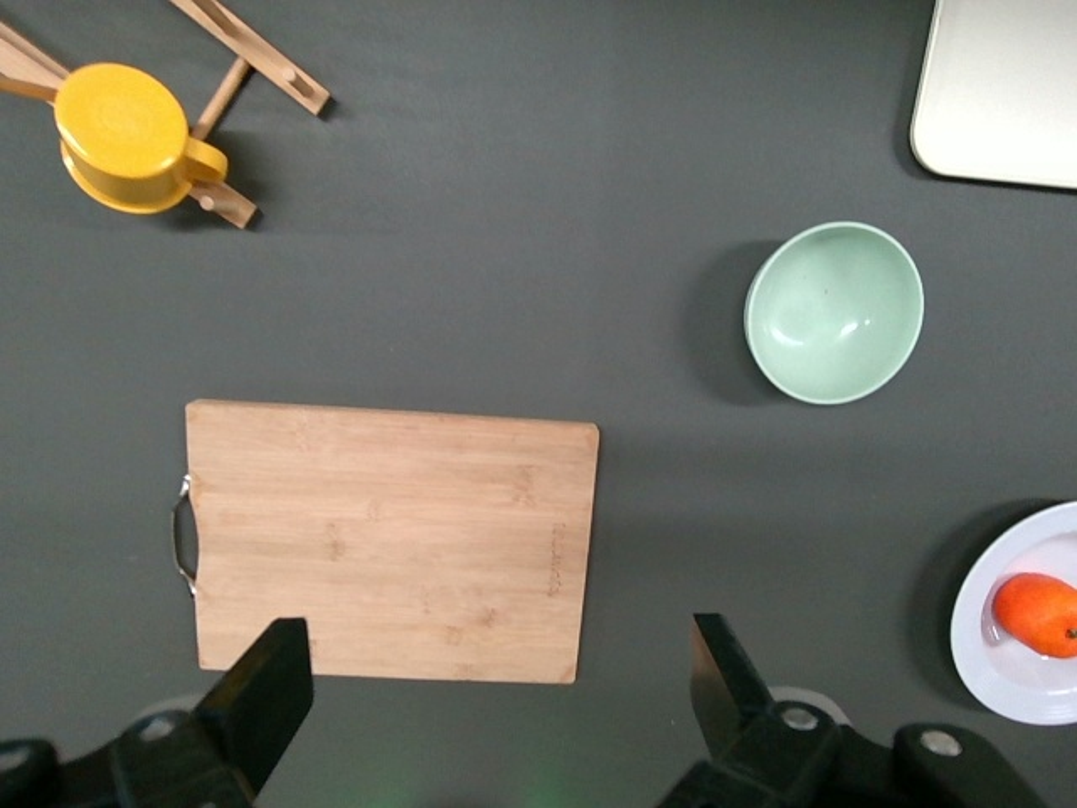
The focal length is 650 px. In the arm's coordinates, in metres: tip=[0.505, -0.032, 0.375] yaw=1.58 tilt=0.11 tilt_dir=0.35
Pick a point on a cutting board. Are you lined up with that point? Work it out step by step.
Cutting board: at (424, 537)
Spot straight below the gripper: (513, 398)
Error right in the image ≈ -0.077 m
Error up in the image ≈ -0.114 m
Image right, in the arm's axes = (cos(yaw), sin(yaw)) = (cos(1.58), sin(1.58)) = (-0.009, 1.000)
Image up, in the arm's axes = (-sin(yaw), cos(yaw)) = (-1.000, -0.009)
Move = error right * image right + error up * image up = -0.077 * (-0.009, 1.000) + (-0.114) * (-1.000, -0.009) = (0.115, -0.076) m
New position = tip + move = (0.505, -0.032) + (0.115, -0.076) = (0.620, -0.108) m
Distance to move = sqrt(0.115^2 + (-0.076)^2) = 0.138 m
Lined up (within 0.02 m)? 0.138 >= 0.02, so no
